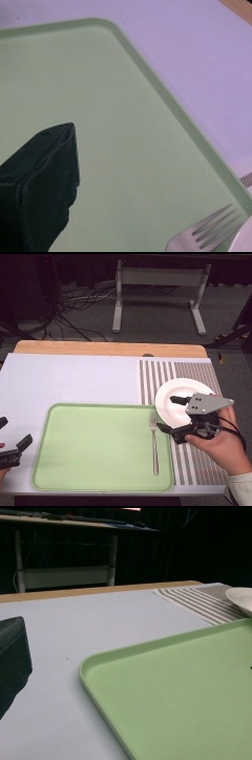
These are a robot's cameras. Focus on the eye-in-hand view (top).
### between pixel 122,244 and pixel 226,117 which is further from camera
pixel 226,117

### Depth of the fork at 195,240 from the viewer, in cm? Digits only.
22.5

### Pixel 31,242: more than 4.1 centimeters from the lens or not? (Y/N)
Y

### Tell me how far into the scene pixel 189,32 sits, measured from the camera. Give it in cm. Digits only.
44.8

